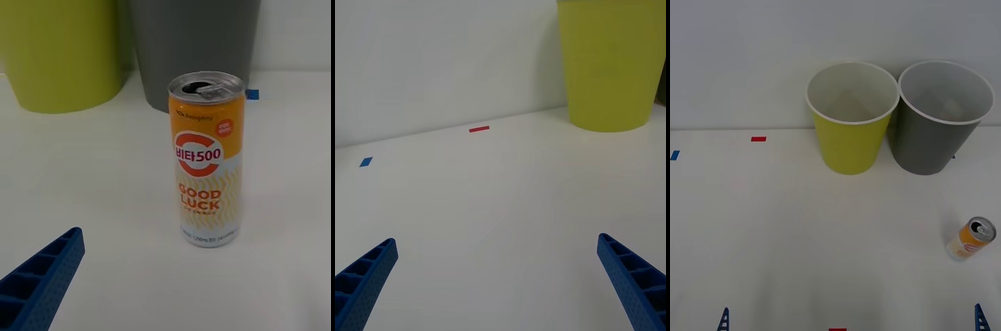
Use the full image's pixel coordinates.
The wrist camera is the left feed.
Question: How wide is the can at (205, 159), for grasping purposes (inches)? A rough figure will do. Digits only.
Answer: 2

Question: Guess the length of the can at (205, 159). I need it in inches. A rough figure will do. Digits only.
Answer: 5

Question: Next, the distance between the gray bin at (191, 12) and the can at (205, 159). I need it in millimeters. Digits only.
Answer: 231

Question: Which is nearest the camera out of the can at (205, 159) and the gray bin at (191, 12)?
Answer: can

